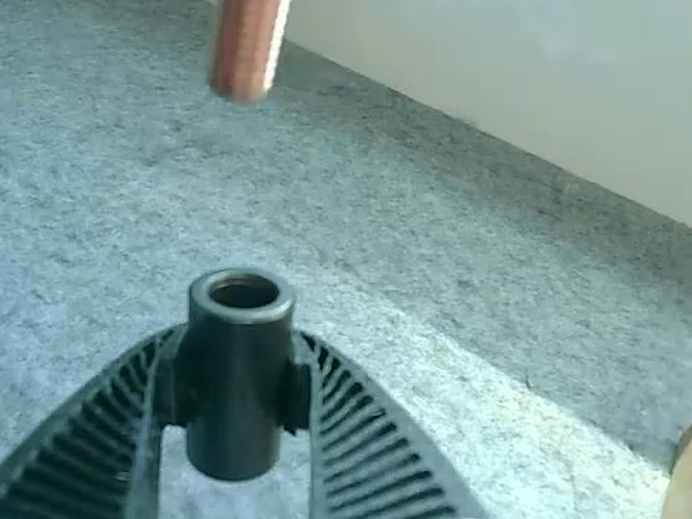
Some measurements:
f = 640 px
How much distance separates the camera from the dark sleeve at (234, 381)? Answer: About 10.5 cm.
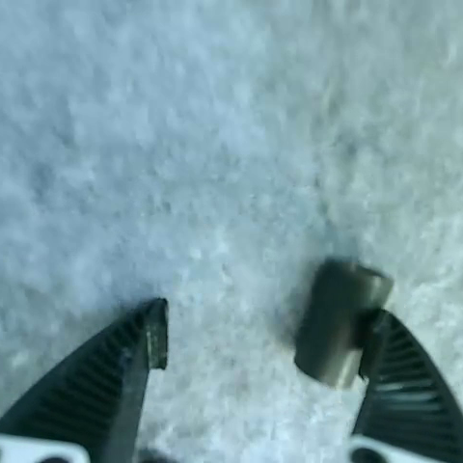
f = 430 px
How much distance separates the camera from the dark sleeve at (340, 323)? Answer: About 12.1 cm.
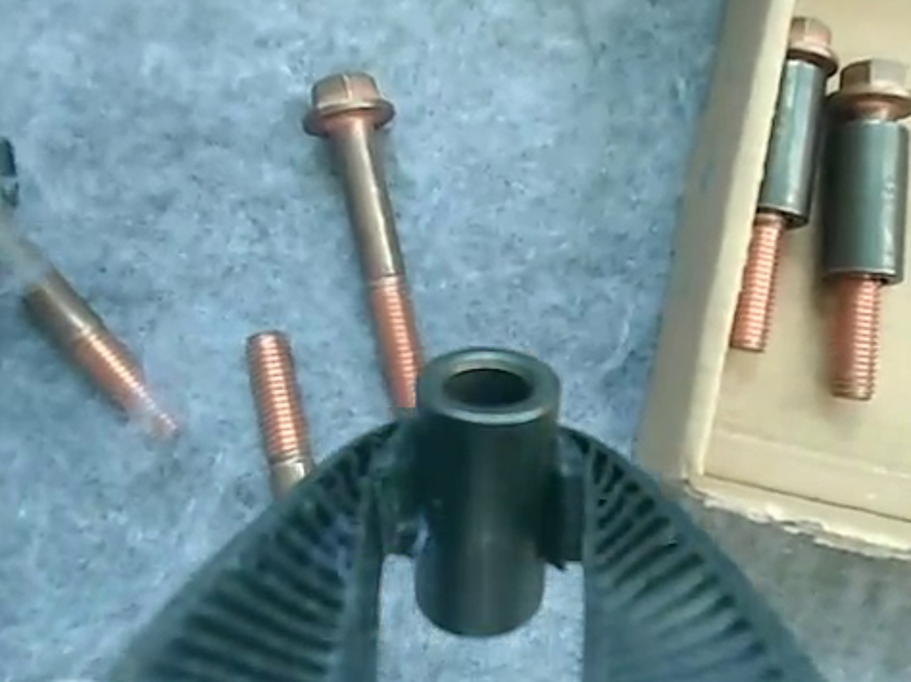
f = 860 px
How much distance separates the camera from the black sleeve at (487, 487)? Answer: About 11.0 cm.
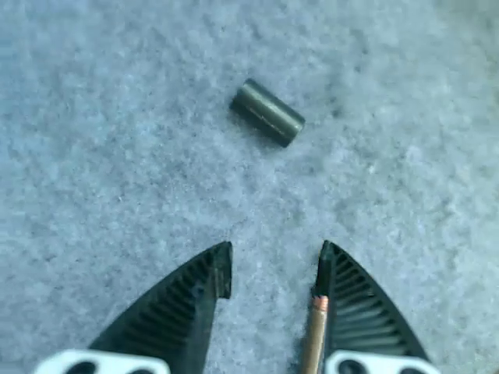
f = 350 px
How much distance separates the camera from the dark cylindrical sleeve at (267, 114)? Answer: About 16.6 cm.
